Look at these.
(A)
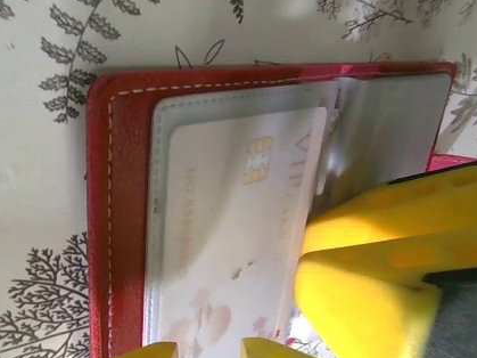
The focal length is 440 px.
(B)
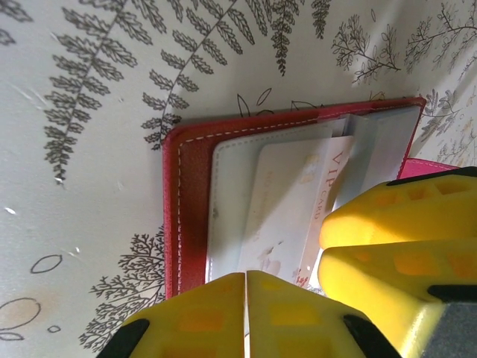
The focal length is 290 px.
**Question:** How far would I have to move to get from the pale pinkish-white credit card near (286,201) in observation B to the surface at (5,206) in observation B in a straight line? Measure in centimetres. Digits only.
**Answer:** 8.1

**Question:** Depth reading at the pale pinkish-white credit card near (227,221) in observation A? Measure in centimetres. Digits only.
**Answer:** 10.8

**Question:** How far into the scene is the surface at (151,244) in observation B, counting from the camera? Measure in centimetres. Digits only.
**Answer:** 8.5

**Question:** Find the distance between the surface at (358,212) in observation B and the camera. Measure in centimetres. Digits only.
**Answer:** 11.6

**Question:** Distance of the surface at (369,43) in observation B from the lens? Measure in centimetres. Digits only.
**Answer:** 11.4

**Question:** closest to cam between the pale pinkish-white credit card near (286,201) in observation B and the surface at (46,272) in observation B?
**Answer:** surface at (46,272) in observation B

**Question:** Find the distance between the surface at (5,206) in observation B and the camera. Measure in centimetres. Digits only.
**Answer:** 5.7

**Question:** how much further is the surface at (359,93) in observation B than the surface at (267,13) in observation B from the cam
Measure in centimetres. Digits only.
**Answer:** 4.6

